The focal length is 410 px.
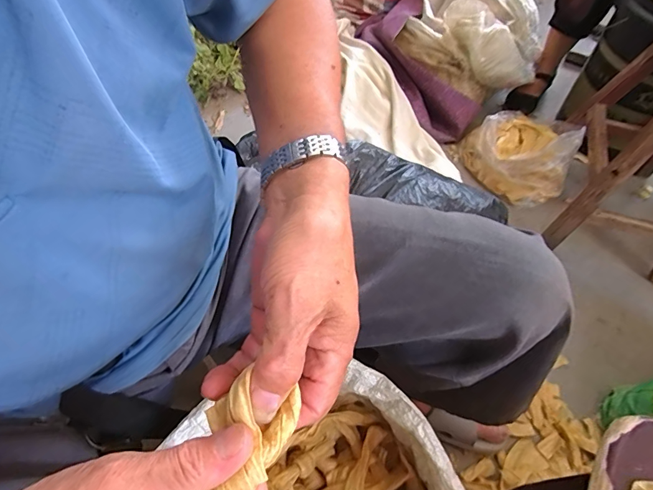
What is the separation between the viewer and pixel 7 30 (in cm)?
15.3

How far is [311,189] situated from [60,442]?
282mm

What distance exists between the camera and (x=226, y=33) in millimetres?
285

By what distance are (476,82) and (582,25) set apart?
0.896 feet

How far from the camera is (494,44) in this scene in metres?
1.121

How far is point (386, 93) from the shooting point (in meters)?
1.126

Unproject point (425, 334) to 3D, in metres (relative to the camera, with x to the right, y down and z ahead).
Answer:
(0.084, 0.077, 0.362)

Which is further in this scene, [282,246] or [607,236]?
[607,236]

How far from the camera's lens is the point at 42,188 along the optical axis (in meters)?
0.193

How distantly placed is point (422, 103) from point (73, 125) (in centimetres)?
109.7

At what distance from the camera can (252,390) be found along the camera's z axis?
0.206 meters

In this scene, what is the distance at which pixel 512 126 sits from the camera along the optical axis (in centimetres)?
106.2

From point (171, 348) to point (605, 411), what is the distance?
2.529 ft

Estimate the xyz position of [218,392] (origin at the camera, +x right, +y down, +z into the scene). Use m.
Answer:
(-0.061, 0.082, 0.226)

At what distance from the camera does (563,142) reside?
1.030 meters

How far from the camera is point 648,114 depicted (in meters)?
0.994

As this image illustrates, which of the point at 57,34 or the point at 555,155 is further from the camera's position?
the point at 555,155

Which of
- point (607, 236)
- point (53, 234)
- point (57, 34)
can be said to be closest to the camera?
point (57, 34)

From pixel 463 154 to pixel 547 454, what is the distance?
704 mm

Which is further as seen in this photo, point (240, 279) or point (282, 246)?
point (240, 279)

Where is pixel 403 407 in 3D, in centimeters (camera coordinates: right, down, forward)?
(6.9, 14.9, 38.4)

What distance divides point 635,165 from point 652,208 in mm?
411

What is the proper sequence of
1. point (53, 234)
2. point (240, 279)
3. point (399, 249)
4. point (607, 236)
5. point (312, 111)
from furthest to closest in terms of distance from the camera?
point (607, 236) → point (240, 279) → point (399, 249) → point (312, 111) → point (53, 234)
